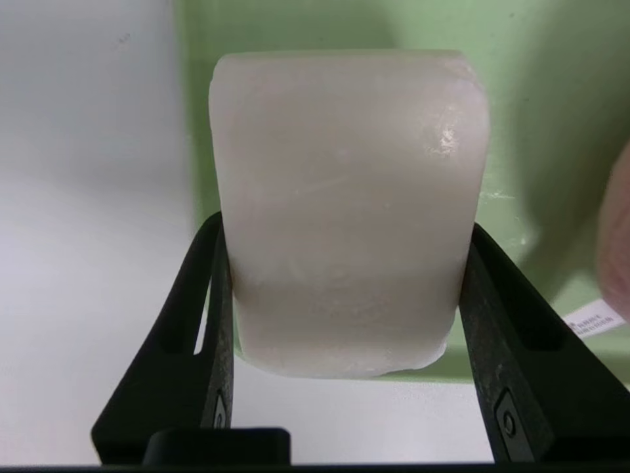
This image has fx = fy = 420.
Need to know the nearer one: the spot at 305,240 or the spot at 560,341. -> the spot at 560,341
Need to know the nearer one: the spot at 139,100 or the spot at 233,201. -> the spot at 233,201
Need to know the nearer one: the spot at 134,392 or the spot at 156,173. -> the spot at 134,392
